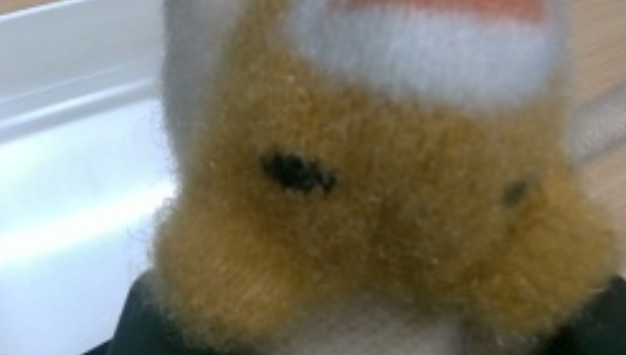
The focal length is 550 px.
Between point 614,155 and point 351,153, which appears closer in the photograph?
point 351,153

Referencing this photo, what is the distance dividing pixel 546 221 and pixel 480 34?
0.03m

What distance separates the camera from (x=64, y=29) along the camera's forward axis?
0.945ft

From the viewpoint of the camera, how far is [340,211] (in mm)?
64

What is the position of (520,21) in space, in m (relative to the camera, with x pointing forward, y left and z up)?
(0.062, -0.023, 0.017)

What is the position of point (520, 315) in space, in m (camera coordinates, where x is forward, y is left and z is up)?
(0.068, -0.026, -0.017)

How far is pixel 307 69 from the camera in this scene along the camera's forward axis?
62 mm

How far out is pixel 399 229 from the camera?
0.06 metres

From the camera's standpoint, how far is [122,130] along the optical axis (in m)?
0.31

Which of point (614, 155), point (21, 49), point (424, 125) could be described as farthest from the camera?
point (614, 155)

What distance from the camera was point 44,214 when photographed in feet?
0.93

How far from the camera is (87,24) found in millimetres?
292

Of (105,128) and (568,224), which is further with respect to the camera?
(105,128)

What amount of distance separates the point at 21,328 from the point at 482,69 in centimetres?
26.7

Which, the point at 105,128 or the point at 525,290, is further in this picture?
the point at 105,128

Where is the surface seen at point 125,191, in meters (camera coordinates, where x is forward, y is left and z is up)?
(0.294, 0.101, -0.008)

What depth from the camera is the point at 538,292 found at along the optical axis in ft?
0.22

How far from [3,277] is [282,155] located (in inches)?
10.13

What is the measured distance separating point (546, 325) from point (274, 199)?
0.125 feet

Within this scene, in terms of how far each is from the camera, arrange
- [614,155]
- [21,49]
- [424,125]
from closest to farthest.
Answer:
[424,125] → [21,49] → [614,155]

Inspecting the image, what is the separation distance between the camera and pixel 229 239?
0.07 m

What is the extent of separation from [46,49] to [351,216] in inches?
11.09
